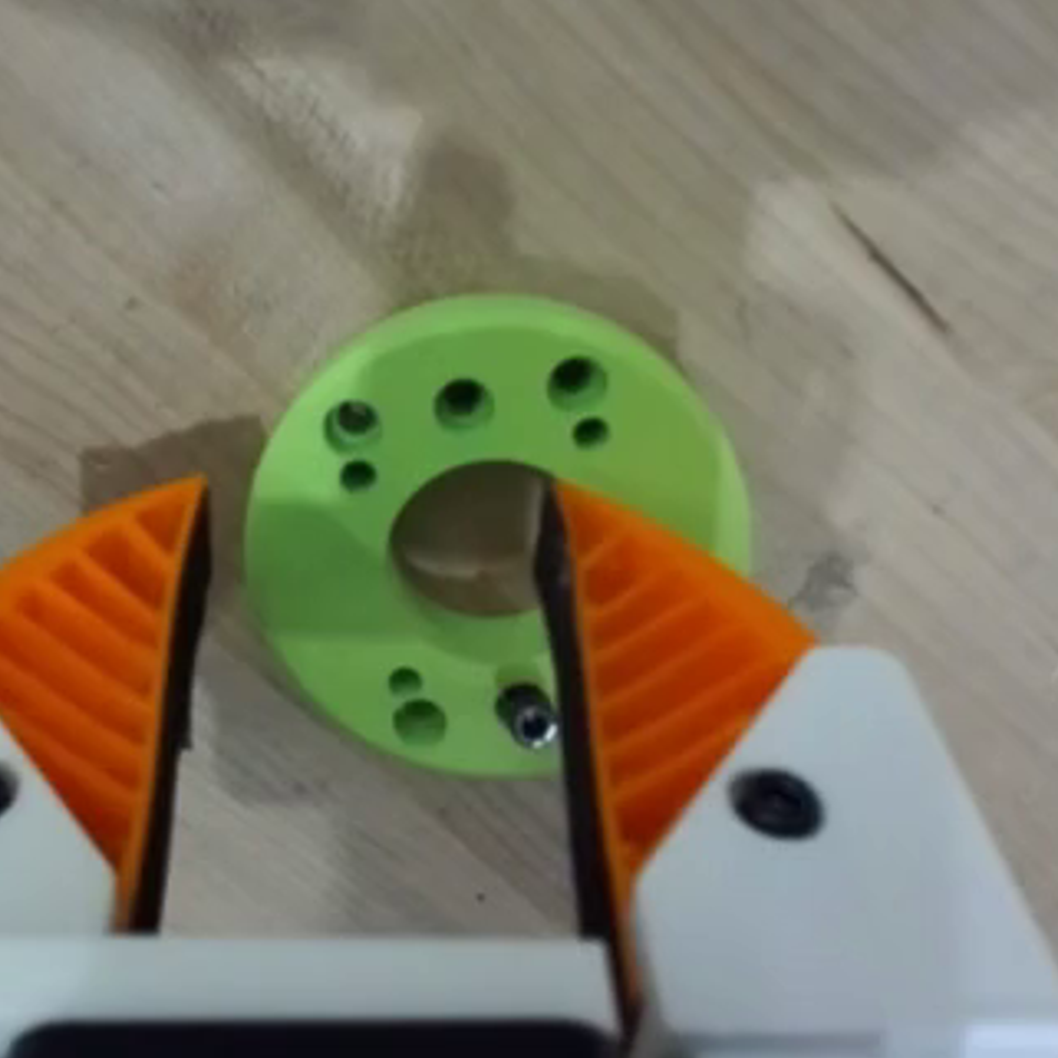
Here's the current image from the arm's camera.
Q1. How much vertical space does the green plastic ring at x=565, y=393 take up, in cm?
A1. 2.0 centimeters

